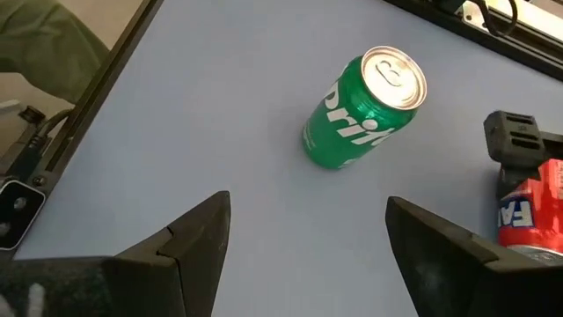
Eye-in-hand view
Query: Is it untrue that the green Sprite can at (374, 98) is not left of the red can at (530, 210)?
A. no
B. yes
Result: B
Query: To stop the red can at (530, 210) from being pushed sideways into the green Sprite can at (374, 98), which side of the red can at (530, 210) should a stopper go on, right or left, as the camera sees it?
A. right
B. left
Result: B
